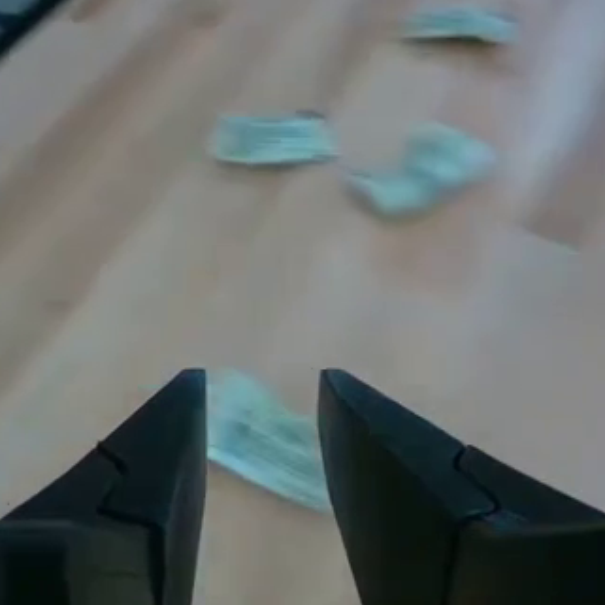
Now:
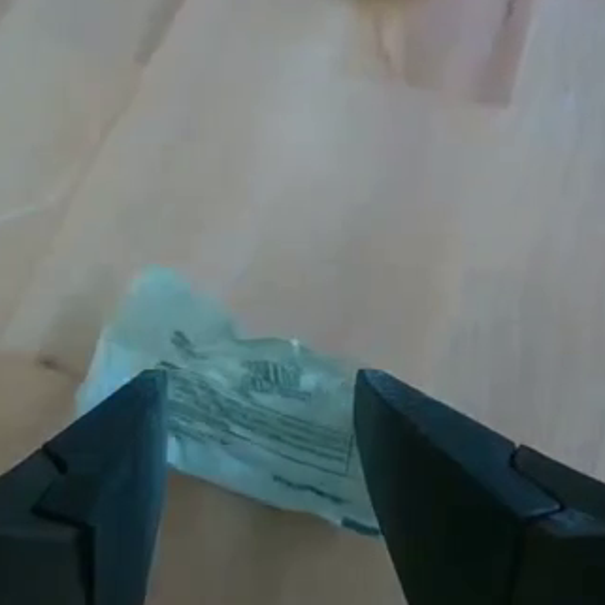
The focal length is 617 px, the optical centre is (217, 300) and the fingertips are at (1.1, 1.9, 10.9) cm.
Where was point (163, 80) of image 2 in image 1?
[251, 249]
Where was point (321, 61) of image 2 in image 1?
[346, 255]
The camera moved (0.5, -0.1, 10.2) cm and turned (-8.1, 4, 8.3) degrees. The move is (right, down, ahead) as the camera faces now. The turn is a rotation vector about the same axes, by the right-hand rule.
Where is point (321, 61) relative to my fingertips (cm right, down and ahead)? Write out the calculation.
Match in image 1: (346, 255)
Lens distortion: small
With the camera's turn undone = (346, 255) rotated by (8.1, -4, -8.3) degrees = (290, 152)
Disparity in y = 152 - 61 = 91 px
Pixels from centre = 152 - 300 = -148 px
Depth = (focal length × move down - pixels from centre × move ahead) / disparity = (617 × (-0.1) - (-148) × 10.2) / 91 = (-61.7 - (-1509.6)) / 91 = 1447.9 / 91 = 15.9 cm
Right of the camera = (x - centre x) × depth / focal length = (321 - 217) × 15.9 / 617 = 2.7 cm
Down from the camera = (y - centre y) × depth / focal length = (61 - 300) × 15.9 / 617 = -6.2 cm
From the fingertips = (right, down, depth) - fingertips = (2.7, -6.2, 15.9) - (1.1, 1.9, 10.9) = (1.6, -8.1, 5.0) cm
Between the fingers? no
